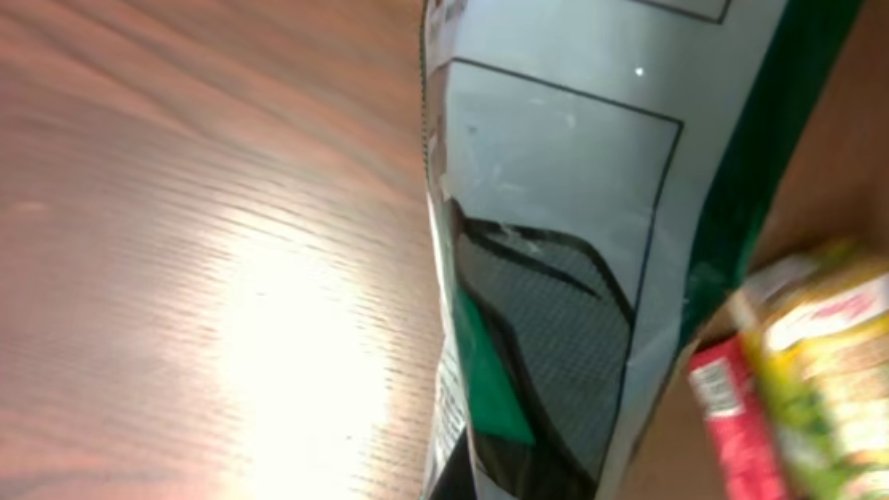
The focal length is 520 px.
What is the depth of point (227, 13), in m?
0.200
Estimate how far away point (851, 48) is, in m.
0.224
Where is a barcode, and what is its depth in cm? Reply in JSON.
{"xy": [711, 376], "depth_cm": 25.6}
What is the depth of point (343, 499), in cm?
28.3
